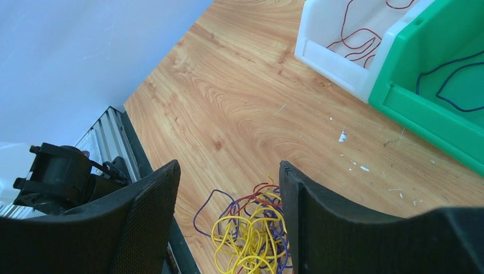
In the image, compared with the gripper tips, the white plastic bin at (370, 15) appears higher.
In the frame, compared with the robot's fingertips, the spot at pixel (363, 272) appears lower.
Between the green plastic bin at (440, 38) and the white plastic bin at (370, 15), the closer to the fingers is the green plastic bin.
